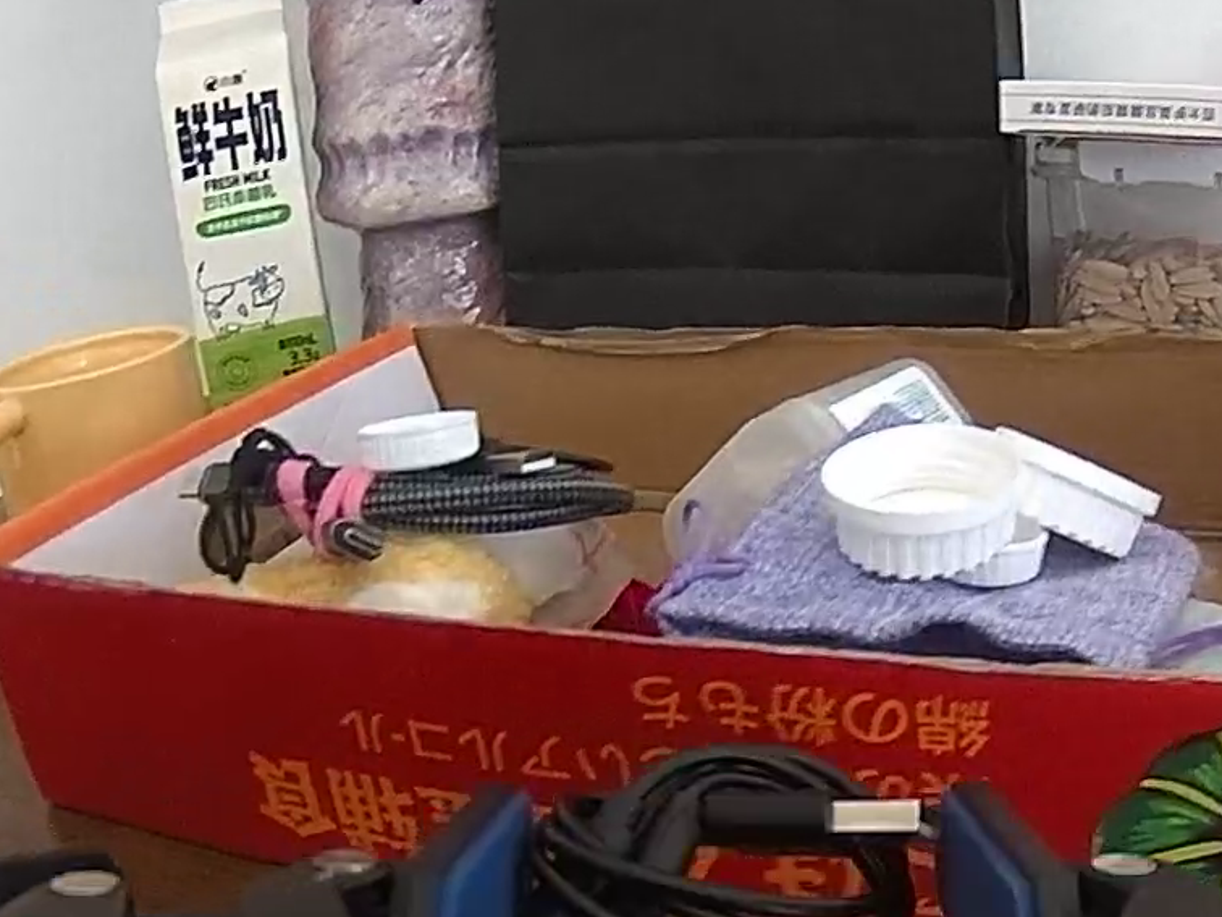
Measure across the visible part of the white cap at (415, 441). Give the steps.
Real span: about 3.0 cm
Edges: (357, 449), (480, 434)
Span in the image = sqrt((480 - 357)^2 + (449 - 434)^2) = 124 px
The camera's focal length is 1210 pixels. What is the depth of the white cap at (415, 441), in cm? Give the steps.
Depth = focal length * real span / span in the image = 1210 * 3.0 / 124 = 29.3 cm
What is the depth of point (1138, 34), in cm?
56.1
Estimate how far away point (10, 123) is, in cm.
82.0
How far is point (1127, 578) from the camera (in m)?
0.242
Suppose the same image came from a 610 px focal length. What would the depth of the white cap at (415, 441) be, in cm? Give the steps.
Depth = focal length * real span / span in the image = 610 * 3.0 / 124 = 14.8 cm
